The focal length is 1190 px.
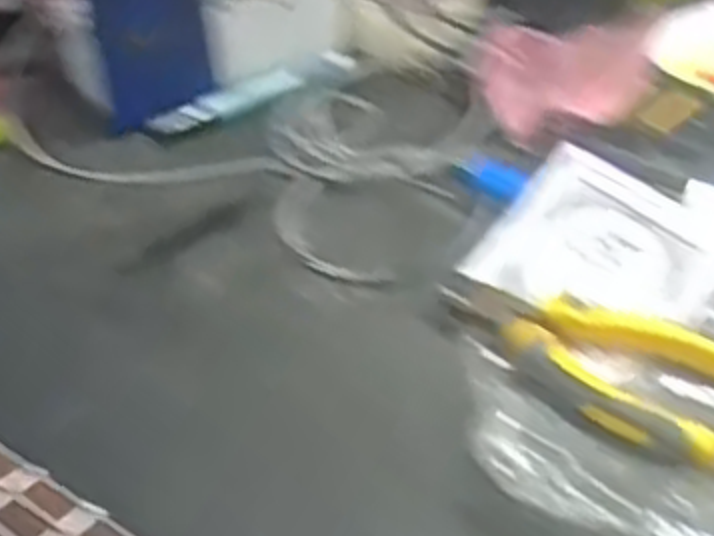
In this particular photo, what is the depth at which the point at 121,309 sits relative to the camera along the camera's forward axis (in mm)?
638

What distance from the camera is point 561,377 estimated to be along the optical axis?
0.539 m

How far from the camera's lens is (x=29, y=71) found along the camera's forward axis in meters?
0.779

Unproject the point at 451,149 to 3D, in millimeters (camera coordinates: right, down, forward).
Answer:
(53, -67, 688)

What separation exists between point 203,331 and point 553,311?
0.179 metres

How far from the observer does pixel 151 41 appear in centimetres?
73.9

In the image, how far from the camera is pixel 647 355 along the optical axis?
1.818 ft

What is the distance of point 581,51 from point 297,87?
183 mm

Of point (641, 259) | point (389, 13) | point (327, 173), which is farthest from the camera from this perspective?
point (389, 13)

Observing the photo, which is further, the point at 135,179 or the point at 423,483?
the point at 135,179

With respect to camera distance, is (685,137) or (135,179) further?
(135,179)

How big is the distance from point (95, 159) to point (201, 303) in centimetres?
14.2

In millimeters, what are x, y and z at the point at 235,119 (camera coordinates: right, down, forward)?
(-78, -94, 757)

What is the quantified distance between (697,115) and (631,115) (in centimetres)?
3.5

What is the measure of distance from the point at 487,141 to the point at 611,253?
12.7 centimetres

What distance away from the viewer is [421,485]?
0.495 meters

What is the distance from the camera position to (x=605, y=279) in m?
0.594

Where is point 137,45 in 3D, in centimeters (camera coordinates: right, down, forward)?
(-13.6, -13.8, 73.6)

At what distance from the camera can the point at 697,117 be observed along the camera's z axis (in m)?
0.650

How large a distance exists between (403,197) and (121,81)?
0.194 m

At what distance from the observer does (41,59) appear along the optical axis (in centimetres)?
78.8

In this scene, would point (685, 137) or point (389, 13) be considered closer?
point (685, 137)

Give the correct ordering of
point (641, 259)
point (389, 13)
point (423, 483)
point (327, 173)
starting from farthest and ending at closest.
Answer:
point (389, 13) > point (327, 173) > point (641, 259) > point (423, 483)
